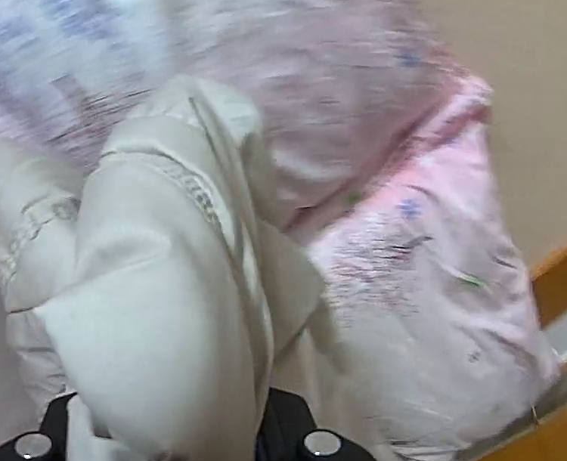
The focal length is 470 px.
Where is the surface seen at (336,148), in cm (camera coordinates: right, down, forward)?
(5.5, -8.1, 46.2)

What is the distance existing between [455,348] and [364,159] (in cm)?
27.1

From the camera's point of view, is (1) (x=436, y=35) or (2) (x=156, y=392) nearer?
(2) (x=156, y=392)

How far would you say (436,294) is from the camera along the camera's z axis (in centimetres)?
54.8

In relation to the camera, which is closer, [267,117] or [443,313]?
[267,117]

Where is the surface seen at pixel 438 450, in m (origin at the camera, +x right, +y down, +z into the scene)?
(0.262, 0.337, 0.653)

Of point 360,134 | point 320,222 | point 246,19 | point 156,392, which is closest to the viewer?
point 156,392

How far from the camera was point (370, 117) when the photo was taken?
0.46 m

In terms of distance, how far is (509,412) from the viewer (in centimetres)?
66.4

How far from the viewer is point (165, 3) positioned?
12.97 inches

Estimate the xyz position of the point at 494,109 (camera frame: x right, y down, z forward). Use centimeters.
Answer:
(29.2, -16.0, 57.2)

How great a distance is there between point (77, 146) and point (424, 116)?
0.38 metres

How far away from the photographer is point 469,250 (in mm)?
526

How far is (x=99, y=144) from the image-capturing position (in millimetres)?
339

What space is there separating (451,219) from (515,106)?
21.0 centimetres

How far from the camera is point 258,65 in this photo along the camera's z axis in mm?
380

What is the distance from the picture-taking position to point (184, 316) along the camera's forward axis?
0.07 metres

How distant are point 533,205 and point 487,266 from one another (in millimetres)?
218

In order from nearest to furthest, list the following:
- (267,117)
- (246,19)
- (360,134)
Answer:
(246,19) → (267,117) → (360,134)

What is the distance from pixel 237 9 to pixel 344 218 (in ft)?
0.87

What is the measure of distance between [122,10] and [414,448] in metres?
0.68

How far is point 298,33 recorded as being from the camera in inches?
15.14

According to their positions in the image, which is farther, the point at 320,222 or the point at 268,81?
the point at 320,222
